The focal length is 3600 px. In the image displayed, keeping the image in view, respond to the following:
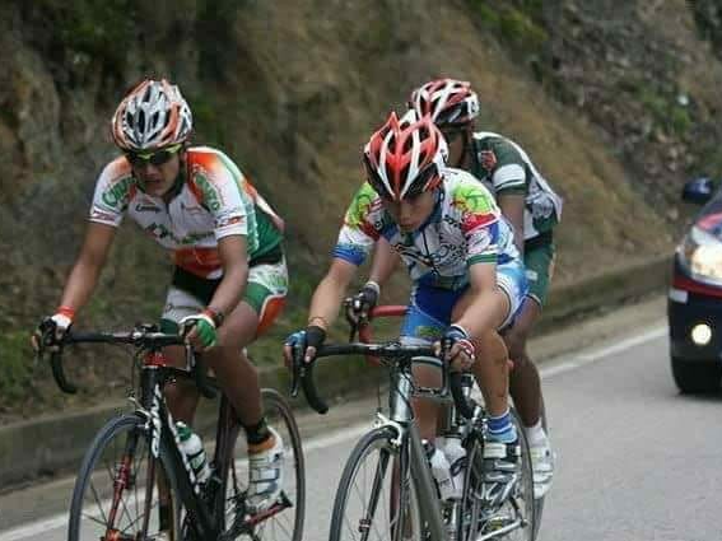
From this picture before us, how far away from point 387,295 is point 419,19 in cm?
849

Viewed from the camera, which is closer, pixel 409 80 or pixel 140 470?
pixel 140 470

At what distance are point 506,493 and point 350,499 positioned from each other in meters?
2.27

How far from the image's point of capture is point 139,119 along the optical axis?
12.7 metres

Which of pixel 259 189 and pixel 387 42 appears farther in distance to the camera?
pixel 387 42

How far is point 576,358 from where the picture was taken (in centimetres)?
2559

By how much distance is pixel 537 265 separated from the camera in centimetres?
1585

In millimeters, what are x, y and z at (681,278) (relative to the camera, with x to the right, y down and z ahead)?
(1959, 47, 21955)

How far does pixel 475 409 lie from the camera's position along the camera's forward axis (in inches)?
527

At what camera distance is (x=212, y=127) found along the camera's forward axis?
27.1 meters

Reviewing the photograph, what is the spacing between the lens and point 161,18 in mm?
25905

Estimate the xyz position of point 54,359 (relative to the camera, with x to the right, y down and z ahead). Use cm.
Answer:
(-106, 31, 1241)

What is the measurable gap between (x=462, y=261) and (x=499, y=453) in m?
0.89

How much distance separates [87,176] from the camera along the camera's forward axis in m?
24.0

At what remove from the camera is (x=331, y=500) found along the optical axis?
1681 cm

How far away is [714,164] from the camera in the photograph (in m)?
39.9

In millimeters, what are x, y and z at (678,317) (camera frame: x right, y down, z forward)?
(1929, 287, 21876)

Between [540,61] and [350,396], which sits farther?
[540,61]

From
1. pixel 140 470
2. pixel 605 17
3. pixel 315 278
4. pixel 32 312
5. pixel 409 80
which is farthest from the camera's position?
pixel 605 17

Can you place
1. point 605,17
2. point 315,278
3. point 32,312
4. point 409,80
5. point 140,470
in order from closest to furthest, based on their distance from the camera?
1. point 140,470
2. point 32,312
3. point 315,278
4. point 409,80
5. point 605,17

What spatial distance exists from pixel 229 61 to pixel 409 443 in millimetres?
17400

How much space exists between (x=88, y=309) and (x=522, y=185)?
7.65 m

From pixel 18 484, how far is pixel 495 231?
18.2 ft
